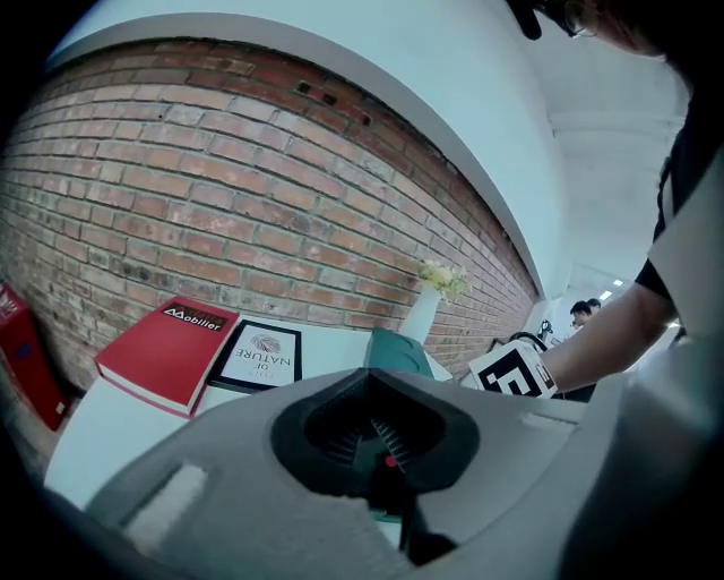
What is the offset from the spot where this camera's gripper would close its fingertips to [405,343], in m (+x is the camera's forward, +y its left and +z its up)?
(0.353, -0.110, -0.112)

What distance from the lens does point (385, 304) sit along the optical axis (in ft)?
2.006

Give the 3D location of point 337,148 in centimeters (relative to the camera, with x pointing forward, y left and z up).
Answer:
(38.2, 7.0, 36.5)

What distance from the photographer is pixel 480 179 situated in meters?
0.502

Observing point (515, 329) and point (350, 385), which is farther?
point (515, 329)

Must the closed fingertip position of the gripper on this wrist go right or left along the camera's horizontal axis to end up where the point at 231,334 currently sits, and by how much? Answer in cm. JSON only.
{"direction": "left", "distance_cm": 29.1}

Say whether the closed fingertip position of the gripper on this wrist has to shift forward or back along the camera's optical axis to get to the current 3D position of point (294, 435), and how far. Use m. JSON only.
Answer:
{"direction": "back", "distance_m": 0.068}

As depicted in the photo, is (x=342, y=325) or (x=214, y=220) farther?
(x=342, y=325)

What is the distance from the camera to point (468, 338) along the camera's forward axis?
1.037m

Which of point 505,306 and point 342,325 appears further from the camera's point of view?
point 505,306

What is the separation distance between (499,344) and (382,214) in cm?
161.7

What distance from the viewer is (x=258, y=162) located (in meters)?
0.318

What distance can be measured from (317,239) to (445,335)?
82.2 centimetres

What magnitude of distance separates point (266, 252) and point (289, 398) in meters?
0.417

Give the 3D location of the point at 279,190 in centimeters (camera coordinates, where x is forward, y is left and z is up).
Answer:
(36.3, 20.5, 23.2)

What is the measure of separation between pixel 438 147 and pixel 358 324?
2.182ft

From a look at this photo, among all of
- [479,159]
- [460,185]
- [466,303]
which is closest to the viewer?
[479,159]

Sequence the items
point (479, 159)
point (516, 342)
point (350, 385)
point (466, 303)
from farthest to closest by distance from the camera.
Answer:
1. point (466, 303)
2. point (479, 159)
3. point (516, 342)
4. point (350, 385)

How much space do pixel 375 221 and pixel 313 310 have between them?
328 millimetres

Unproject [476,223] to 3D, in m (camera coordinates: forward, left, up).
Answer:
(0.708, -0.542, 0.297)

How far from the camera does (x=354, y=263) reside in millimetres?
512

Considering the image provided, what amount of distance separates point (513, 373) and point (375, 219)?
48.0 cm

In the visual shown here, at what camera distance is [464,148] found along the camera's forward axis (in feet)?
1.298

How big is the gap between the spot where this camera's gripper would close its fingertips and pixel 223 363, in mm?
293

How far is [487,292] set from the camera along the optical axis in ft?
3.141

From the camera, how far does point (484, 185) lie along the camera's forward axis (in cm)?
51.9

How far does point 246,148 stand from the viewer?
0.960 ft
